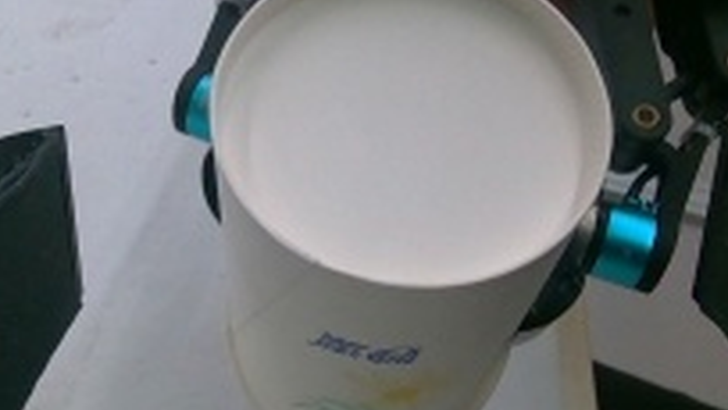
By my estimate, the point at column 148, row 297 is 9.5 inches from the camera.
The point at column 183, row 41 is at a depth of 13.3 inches.
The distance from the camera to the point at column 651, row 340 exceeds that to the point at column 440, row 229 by 35.9 inches.
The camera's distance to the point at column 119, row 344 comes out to 9.0 inches.
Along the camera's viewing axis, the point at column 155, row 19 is 13.6 inches out.
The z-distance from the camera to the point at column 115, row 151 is 11.2 inches.
